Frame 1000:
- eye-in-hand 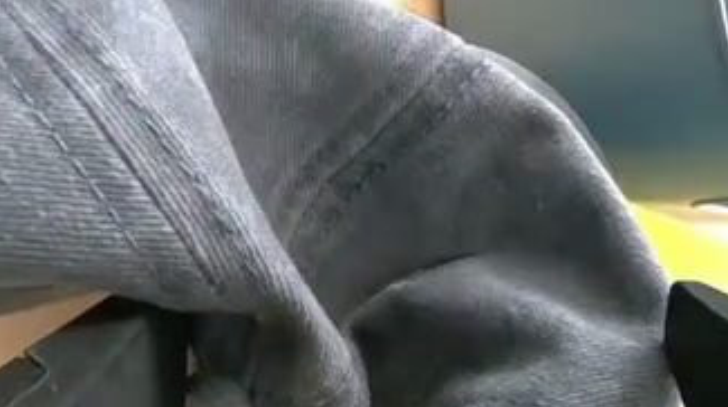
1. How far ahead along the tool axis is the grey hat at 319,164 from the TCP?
approximately 1 centimeter
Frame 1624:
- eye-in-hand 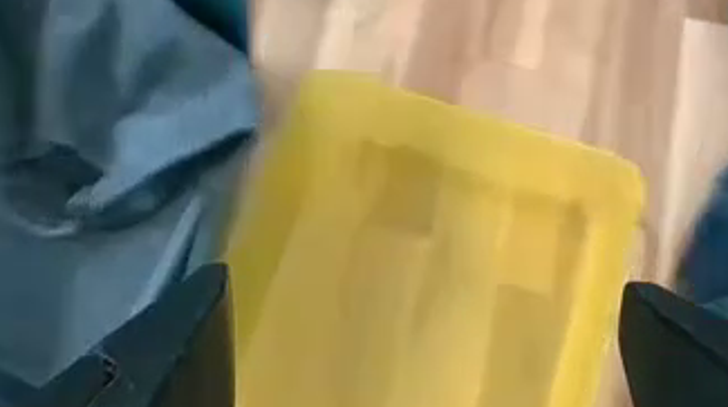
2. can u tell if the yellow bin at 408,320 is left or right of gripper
left
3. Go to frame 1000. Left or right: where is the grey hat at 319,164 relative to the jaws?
left
